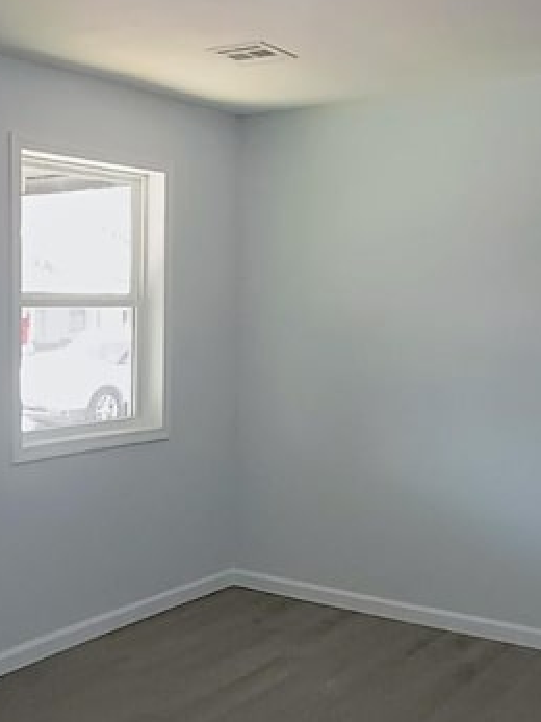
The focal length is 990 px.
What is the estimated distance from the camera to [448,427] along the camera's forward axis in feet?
15.5

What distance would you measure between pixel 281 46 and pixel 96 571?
7.93ft

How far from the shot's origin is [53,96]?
4101 mm

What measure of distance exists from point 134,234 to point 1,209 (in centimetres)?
102

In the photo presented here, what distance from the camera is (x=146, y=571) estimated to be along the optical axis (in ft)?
15.7

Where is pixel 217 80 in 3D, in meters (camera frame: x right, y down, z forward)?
(-0.24, -1.23, 4.31)

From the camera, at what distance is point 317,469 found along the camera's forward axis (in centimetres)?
511

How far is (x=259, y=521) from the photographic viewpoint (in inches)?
210

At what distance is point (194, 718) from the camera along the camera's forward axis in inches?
144

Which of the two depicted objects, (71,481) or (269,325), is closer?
(71,481)

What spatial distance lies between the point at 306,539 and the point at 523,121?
7.52ft

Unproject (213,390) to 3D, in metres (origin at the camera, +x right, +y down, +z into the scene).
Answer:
(-0.31, 0.15, 5.17)

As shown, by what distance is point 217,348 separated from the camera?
5.18 m

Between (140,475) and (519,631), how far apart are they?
1856 mm

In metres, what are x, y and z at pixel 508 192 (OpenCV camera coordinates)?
(1.05, -0.75, 4.50)

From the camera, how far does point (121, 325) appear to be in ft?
15.7

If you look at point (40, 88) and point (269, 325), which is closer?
point (40, 88)

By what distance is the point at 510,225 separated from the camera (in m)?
4.50

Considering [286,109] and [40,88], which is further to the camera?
[286,109]

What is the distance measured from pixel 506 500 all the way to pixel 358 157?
5.78 feet

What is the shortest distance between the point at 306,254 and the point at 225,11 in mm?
1940
